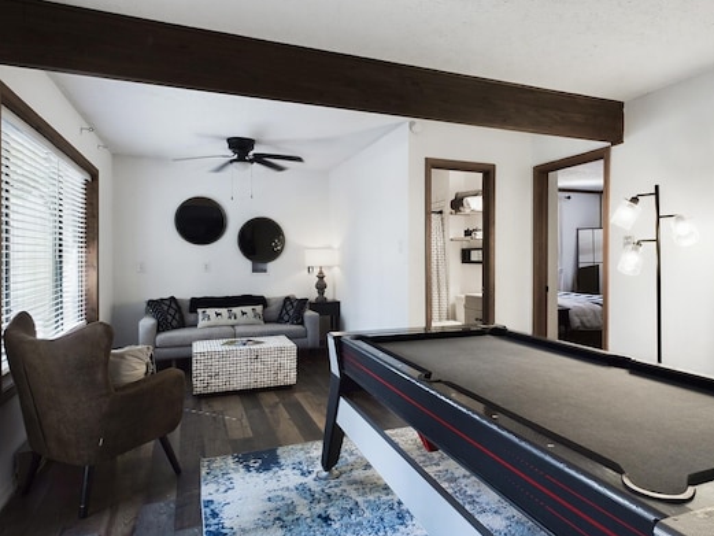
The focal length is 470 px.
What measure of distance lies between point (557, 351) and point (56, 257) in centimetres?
366

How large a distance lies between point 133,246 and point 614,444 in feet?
19.5

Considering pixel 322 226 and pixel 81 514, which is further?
pixel 322 226

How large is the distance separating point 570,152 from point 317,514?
349cm

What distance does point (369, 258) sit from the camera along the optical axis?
5218 mm

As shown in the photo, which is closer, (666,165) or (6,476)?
(6,476)

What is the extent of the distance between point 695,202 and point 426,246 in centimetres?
204

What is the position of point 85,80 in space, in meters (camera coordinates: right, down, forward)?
(-1.82, -1.27, 3.25)

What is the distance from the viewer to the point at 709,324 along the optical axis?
2.91m

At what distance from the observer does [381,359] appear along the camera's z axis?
2061 mm

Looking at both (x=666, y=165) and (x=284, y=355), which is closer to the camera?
(x=666, y=165)

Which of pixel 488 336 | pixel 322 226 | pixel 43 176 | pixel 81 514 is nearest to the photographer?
pixel 81 514

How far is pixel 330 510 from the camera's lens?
2.30 metres

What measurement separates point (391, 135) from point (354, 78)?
175 centimetres

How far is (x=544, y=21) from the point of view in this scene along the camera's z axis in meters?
2.30

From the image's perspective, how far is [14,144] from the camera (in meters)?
2.85

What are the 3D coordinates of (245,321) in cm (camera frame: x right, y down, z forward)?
(-134, 64, 582)

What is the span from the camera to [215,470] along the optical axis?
2.75m

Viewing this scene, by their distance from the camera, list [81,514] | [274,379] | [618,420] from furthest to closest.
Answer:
[274,379] > [81,514] > [618,420]

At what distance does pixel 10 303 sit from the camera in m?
2.85

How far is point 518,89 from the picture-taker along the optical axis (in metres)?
3.19

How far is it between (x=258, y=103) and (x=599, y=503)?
137 inches

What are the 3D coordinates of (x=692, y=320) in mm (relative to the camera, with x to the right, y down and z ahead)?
(2234, 346, 3016)
